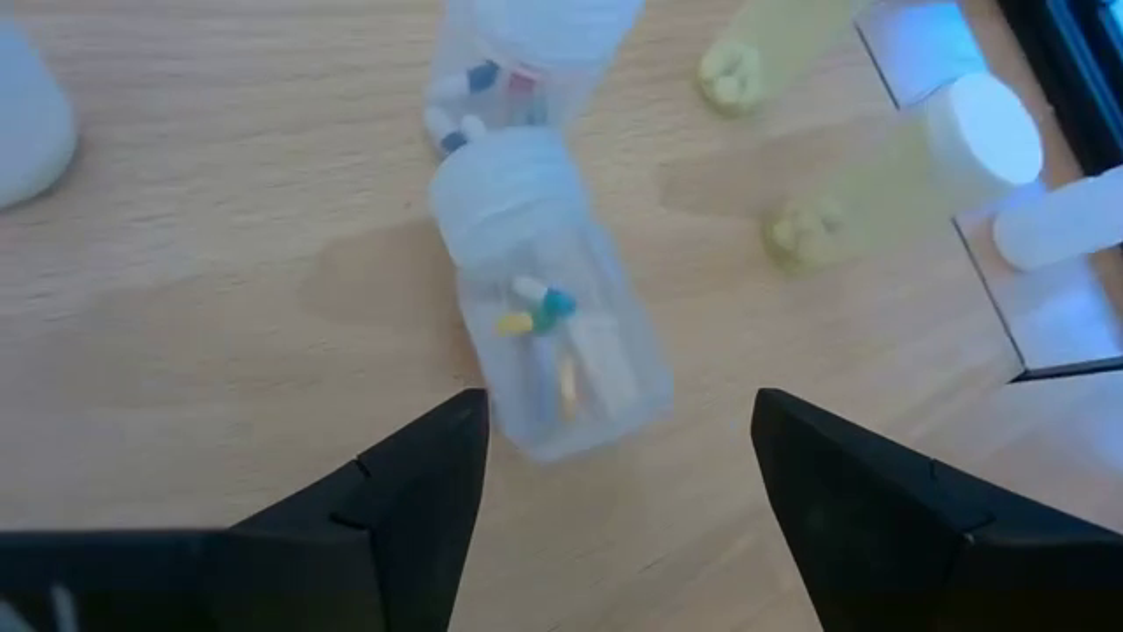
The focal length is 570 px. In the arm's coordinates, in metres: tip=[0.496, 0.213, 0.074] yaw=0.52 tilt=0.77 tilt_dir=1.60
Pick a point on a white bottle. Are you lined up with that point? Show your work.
White bottle: at (1055, 229)
Where the gripper would land if lowered vertically: (619, 420)
Error right in the picture ≈ 0.257 m
Error up in the picture ≈ 0.109 m
Picture right, in the arm's axes = (cos(yaw), sin(yaw)) = (cos(0.52), sin(0.52)) = (0.868, 0.497)
Picture up, in the arm's axes = (-sin(yaw), cos(yaw)) = (-0.497, 0.868)
Move = error right × picture right + error up × picture up = 0.257 × (0.868, 0.497) + 0.109 × (-0.497, 0.868) = (0.169, 0.222) m
Target = tip + move = (0.496, 0.213) + (0.169, 0.222) = (0.665, 0.435) m
Length of the move = √(0.169² + 0.222²) = 0.279 m
Lined up (within 0.02 m)? 0.279 ≥ 0.02, so no
